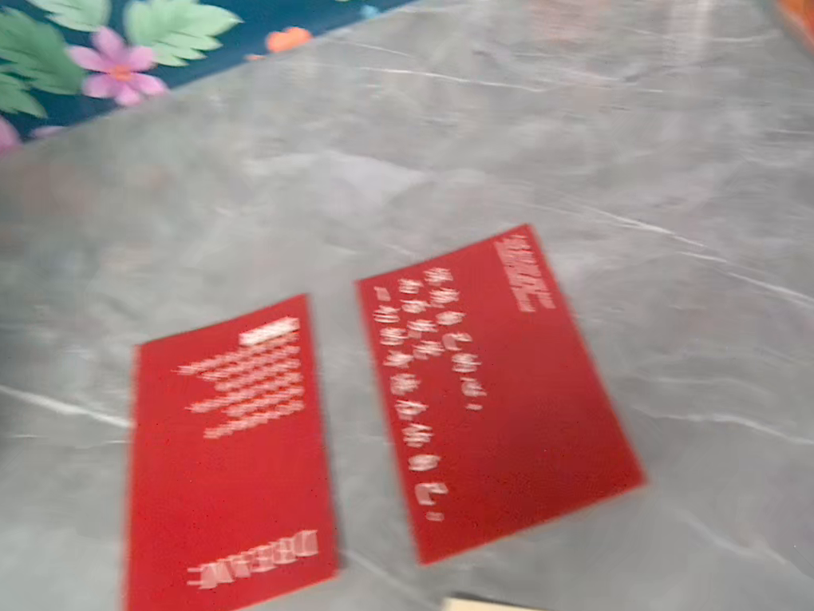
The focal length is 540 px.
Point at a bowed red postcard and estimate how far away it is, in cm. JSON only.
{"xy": [499, 417], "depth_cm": 24.9}
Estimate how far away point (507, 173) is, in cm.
31.4
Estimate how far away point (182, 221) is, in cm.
35.5
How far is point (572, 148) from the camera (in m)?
0.31
